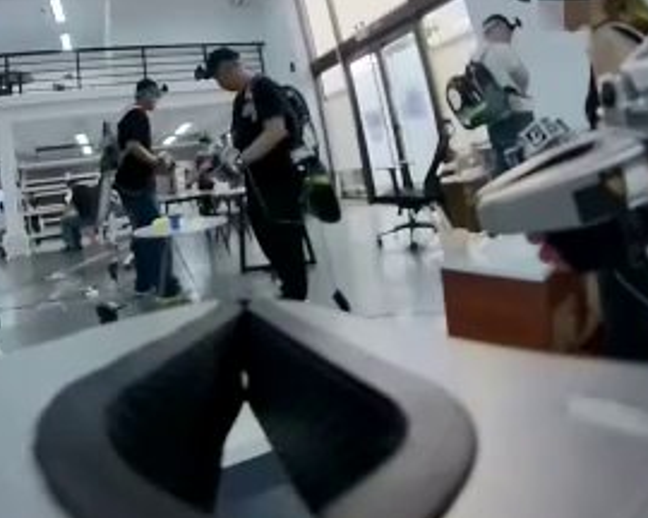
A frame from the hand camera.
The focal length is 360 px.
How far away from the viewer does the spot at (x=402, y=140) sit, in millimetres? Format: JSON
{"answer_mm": 5282}
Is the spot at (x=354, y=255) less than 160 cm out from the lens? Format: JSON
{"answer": false}
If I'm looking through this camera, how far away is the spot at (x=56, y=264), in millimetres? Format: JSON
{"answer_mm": 4025}
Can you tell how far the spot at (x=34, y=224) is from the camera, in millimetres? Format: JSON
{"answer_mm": 5219}
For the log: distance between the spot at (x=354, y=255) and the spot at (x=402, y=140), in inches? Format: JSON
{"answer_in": 102.1}
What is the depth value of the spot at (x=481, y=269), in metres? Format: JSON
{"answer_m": 1.242}
